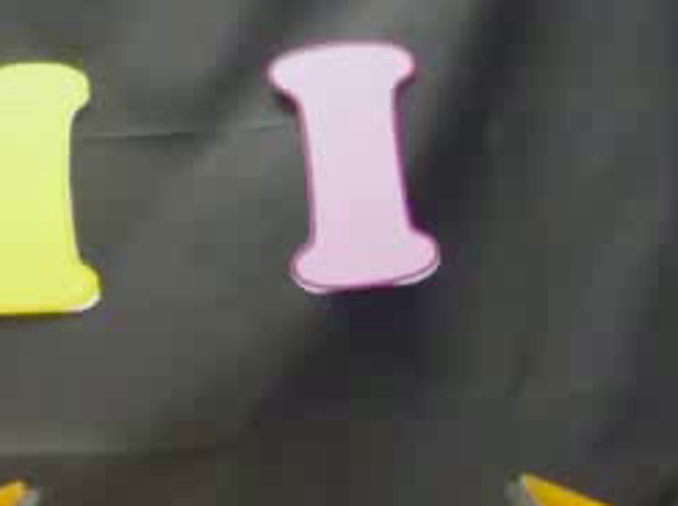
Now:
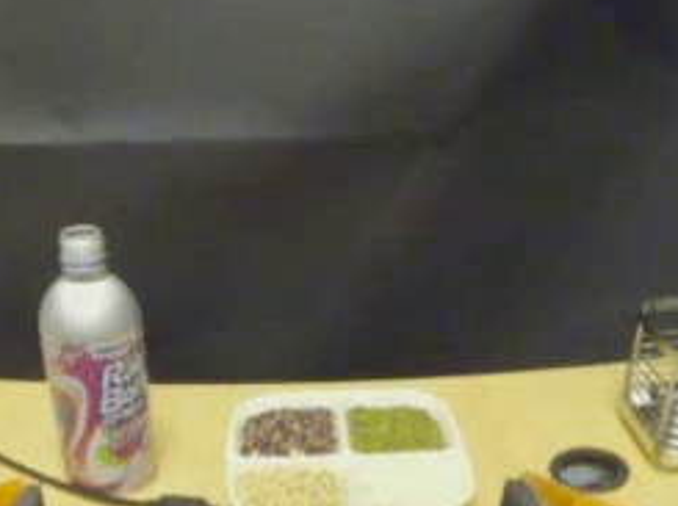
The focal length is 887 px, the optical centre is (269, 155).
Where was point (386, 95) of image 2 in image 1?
[184, 413]
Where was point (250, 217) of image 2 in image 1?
out of view
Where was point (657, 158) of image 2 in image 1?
[412, 446]
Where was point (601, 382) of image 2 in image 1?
out of view
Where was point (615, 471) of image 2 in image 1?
out of view
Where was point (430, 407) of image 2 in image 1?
out of view
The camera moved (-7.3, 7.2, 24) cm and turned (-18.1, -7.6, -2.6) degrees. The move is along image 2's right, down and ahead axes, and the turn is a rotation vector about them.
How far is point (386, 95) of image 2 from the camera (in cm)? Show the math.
Match in image 1: (184, 413)
Lens distortion: too large to triangulate
Depth by eye ~ 75.2 cm
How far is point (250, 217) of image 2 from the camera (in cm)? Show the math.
Match in image 1: out of view, so can't triangulate
Depth by eye ~ 77.5 cm
